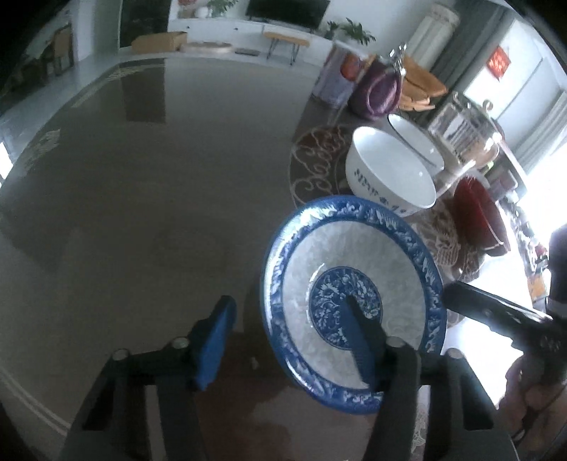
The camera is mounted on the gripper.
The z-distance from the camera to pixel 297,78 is 375 mm.
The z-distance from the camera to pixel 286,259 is 133 mm.
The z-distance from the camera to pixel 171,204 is 168 mm.
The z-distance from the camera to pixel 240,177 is 202 mm.
